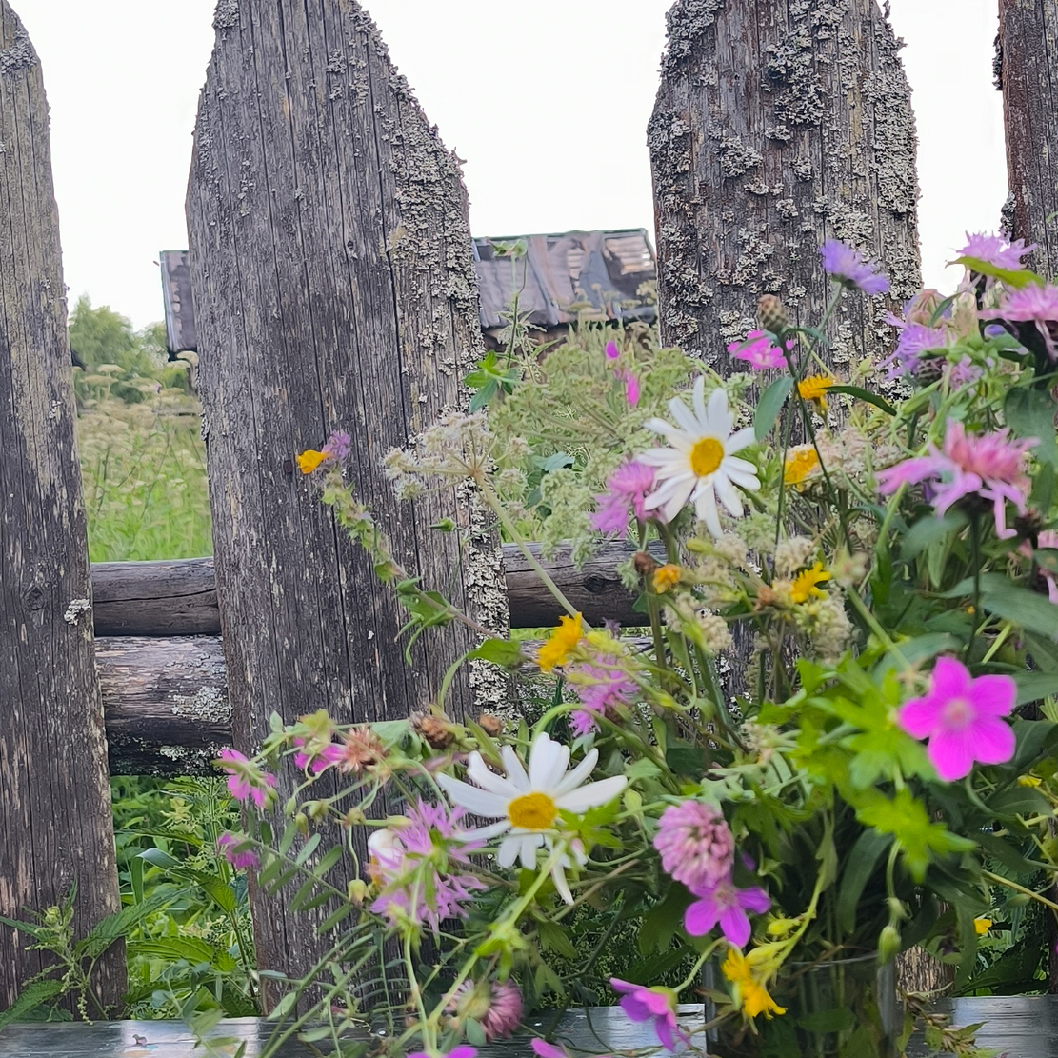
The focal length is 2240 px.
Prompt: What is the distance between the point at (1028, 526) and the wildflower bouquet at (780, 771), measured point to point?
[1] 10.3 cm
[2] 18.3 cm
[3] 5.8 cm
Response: [1] 10.3 cm

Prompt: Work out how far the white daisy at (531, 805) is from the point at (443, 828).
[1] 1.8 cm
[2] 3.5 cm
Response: [2] 3.5 cm

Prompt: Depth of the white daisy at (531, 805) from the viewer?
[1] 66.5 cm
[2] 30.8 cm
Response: [1] 66.5 cm

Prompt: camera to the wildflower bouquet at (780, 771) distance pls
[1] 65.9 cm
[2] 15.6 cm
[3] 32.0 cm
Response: [1] 65.9 cm

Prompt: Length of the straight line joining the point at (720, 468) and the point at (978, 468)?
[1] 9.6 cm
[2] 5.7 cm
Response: [1] 9.6 cm

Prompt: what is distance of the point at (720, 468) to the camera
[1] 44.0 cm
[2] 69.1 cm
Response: [2] 69.1 cm

